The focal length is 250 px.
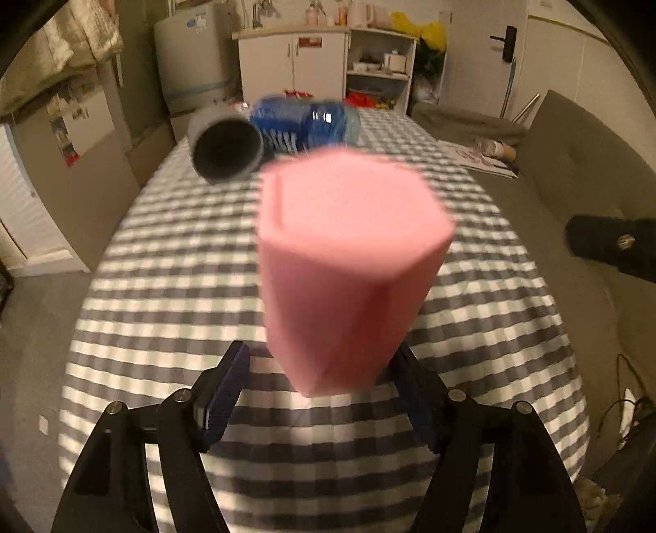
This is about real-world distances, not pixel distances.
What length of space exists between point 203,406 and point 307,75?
1.839 m

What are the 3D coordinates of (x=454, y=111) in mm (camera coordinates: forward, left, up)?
(718, -531, 664)

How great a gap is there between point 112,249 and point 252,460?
0.698 ft

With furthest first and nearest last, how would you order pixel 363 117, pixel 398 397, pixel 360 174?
pixel 363 117
pixel 398 397
pixel 360 174

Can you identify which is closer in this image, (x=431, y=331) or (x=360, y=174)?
(x=360, y=174)

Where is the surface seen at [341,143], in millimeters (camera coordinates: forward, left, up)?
(227, -23, 137)

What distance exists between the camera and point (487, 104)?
97.6cm

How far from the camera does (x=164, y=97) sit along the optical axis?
1160mm

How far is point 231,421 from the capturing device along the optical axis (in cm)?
10.6

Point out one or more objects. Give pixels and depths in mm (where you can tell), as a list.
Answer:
- blue water bottle (312,123)
- grey cup (226,148): 250 mm
- pink hexagonal cup (349,271)
- checked tablecloth (172,287): 153 mm

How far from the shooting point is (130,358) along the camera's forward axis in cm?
12.1

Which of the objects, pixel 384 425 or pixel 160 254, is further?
pixel 160 254

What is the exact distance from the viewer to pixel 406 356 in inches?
3.99

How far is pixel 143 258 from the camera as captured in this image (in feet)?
0.551

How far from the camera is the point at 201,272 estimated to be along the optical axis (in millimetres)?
160

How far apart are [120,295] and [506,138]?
4.175ft

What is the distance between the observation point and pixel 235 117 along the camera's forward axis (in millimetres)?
182

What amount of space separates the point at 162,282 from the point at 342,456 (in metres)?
0.158
